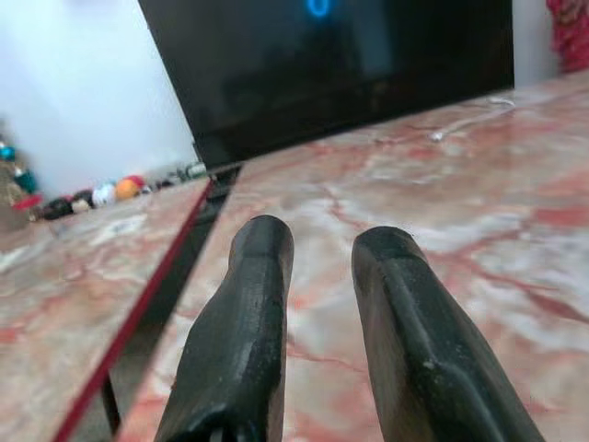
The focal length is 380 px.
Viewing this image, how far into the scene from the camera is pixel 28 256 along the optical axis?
2.391ft

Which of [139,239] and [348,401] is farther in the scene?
[139,239]

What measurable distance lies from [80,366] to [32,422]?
61 mm

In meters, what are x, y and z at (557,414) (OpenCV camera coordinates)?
(0.158, 0.118, 0.228)

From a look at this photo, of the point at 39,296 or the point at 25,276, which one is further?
the point at 25,276

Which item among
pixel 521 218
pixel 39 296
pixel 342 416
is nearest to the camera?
pixel 342 416

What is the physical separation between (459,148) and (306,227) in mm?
343

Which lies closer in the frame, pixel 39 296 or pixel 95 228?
pixel 39 296

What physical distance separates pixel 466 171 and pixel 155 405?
0.520 meters

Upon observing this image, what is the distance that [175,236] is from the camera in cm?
65.5

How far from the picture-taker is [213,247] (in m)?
0.544

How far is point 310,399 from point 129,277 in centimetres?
36.9

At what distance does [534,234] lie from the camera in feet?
1.312

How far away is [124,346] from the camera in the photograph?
1.378 ft

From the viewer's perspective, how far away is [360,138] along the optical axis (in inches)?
35.43

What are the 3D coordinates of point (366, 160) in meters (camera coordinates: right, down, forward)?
(0.135, -0.118, 0.742)

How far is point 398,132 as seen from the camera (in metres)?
0.873

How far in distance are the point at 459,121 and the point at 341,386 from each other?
73.3cm

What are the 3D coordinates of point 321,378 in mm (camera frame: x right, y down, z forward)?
(19, 125, 297)

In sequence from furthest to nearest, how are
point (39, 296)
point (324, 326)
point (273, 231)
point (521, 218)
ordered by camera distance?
point (39, 296), point (521, 218), point (324, 326), point (273, 231)

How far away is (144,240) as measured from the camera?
666 mm

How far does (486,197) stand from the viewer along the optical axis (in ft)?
1.625

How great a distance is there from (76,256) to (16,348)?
247 millimetres
